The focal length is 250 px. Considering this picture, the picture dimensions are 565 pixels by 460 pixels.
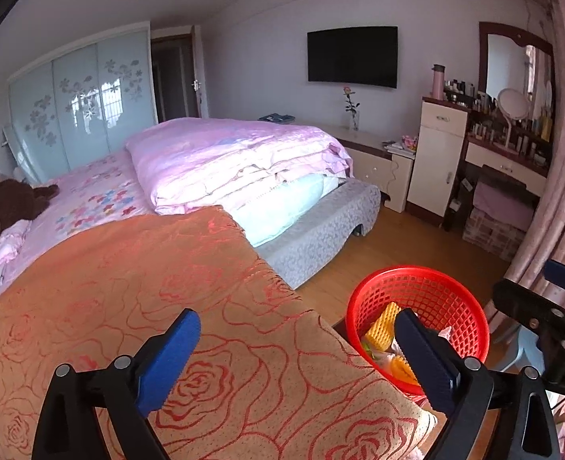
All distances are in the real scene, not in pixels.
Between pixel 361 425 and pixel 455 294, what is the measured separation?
0.875ft

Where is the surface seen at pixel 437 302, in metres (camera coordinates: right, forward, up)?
(0.248, 0.325, -0.114)

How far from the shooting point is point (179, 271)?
0.287 metres

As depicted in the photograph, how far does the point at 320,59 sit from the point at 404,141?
3.871 feet

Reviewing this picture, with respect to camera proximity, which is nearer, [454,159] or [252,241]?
[252,241]

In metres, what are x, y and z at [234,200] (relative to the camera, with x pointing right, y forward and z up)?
(-0.154, 0.785, 0.096)

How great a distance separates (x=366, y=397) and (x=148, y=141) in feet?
4.826

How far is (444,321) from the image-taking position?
1.028 feet

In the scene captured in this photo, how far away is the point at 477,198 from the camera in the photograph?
1131 mm

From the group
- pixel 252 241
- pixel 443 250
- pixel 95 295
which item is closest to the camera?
pixel 95 295

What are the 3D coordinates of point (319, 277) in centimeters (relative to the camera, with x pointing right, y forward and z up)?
(16.5, 108.2, -21.2)

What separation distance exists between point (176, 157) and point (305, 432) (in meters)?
0.840

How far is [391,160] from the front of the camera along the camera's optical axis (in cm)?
143.3

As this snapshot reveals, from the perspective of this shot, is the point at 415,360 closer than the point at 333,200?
Yes

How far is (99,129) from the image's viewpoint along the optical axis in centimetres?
249.3

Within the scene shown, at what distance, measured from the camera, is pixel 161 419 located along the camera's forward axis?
136 mm

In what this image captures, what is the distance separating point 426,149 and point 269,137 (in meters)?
0.941

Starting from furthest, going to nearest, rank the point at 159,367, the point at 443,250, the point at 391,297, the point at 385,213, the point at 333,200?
the point at 385,213 > the point at 443,250 > the point at 333,200 > the point at 391,297 > the point at 159,367

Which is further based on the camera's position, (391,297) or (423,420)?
(391,297)

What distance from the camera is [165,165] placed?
0.729m

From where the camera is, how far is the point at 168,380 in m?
0.073

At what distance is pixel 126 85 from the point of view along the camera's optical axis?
245.9cm

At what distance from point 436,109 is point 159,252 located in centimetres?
144.5
